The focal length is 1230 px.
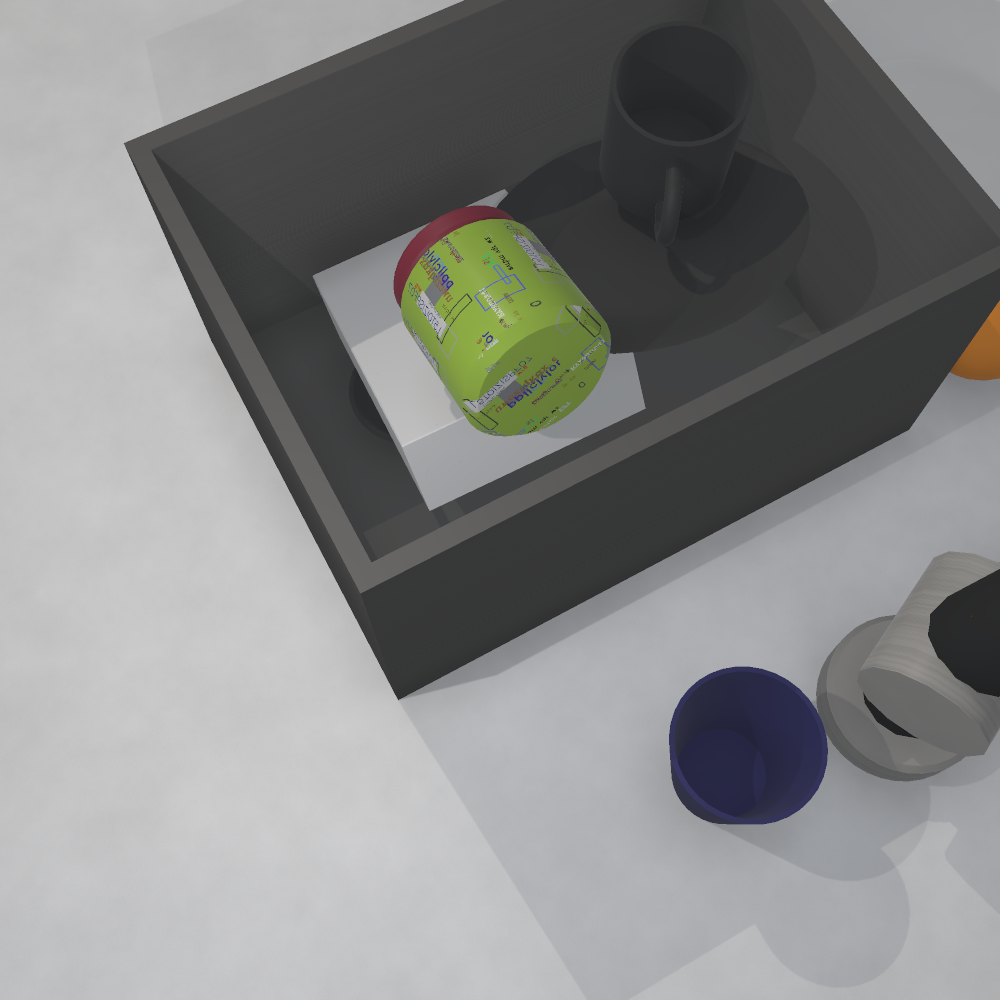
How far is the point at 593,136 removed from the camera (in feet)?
2.91

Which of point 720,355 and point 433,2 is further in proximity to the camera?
point 433,2

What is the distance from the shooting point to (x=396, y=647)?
2.248 feet

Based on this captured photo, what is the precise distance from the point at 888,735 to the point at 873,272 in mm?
291

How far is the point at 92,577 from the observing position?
2.682 ft

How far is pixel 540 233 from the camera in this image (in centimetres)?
77.7

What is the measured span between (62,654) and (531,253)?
16.16 inches

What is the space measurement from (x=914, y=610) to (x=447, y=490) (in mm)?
273

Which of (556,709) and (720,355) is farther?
(720,355)

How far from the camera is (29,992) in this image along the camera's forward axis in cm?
72.0

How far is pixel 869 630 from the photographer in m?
0.77

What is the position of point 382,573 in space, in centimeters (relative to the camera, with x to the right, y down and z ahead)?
(-5.6, 3.5, 58.5)

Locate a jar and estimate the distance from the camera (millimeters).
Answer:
(500, 321), 607 millimeters

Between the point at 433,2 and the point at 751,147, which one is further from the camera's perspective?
the point at 433,2

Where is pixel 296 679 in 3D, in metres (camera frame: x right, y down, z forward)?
(-0.131, 0.116, 0.790)

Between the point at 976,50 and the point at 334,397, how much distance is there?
58.1 cm

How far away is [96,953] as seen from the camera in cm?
72.8

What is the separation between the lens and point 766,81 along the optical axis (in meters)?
0.80
